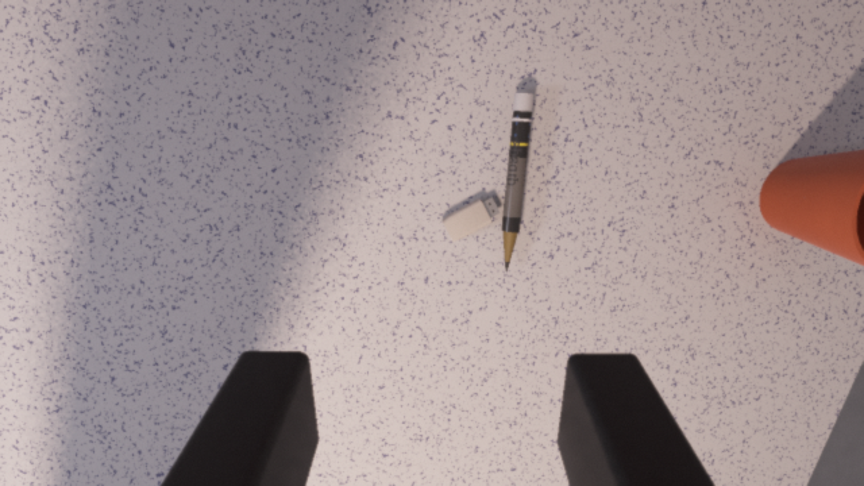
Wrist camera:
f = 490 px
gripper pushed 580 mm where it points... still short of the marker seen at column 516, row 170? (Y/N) N
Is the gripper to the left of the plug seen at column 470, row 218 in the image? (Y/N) Y
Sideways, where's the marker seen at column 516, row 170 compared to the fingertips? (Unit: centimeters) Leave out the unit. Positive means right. 5.9
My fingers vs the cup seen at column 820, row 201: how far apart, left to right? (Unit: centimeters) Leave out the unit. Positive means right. 26.5
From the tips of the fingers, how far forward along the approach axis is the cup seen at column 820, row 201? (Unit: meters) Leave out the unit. 0.256
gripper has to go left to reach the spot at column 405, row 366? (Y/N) Y
